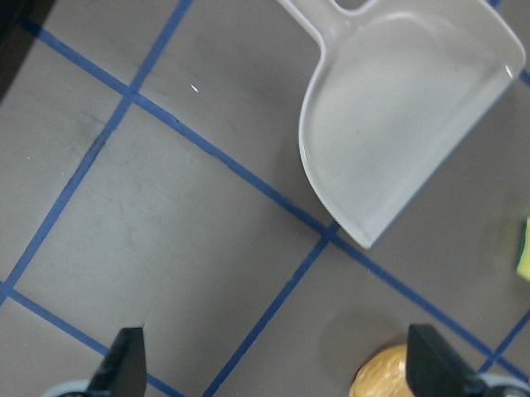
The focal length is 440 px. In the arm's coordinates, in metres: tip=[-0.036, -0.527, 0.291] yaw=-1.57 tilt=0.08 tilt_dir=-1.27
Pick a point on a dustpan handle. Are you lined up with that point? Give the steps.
Dustpan handle: pixel (322, 18)
Going straight down, the gripper lands at: (239, 209)
Gap right in the image ≈ 0.082 m
Gap up in the image ≈ 0.182 m
Image right, in the arm's axes = (cos(yaw), sin(yaw)) = (cos(-1.57), sin(-1.57)) = (0.001, -1.000)
Image up, in the arm's axes = (-sin(yaw), cos(yaw)) = (1.000, 0.001)
Move = gap right * image right + gap up * image up = 0.082 * (0.001, -1.000) + 0.182 * (1.000, 0.001) = (0.182, -0.082) m
New position = tip + move = (-0.036, -0.527) + (0.182, -0.082) = (0.146, -0.609) m
Distance to move = sqrt(0.182^2 + (-0.082)^2) = 0.200 m
Lined up (within 0.02 m)? 0.200 >= 0.02, so no
